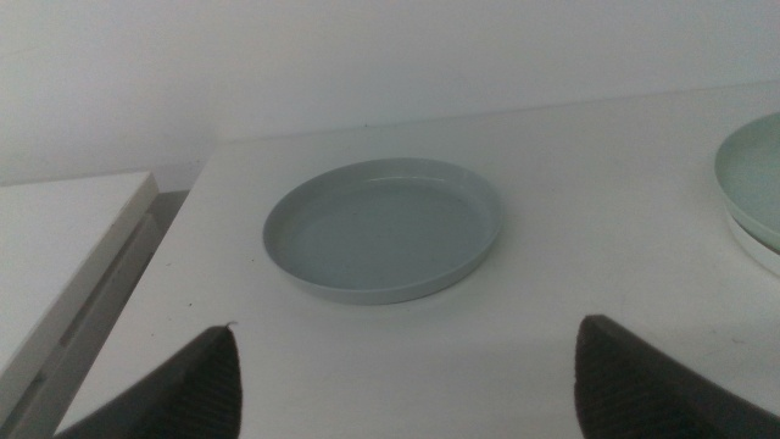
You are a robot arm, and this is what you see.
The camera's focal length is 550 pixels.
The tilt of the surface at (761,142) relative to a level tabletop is 69 degrees.
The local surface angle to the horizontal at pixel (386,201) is 0 degrees.
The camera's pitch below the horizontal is 33 degrees.
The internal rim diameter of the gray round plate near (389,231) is 176 mm.
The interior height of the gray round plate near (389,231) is 15 mm.
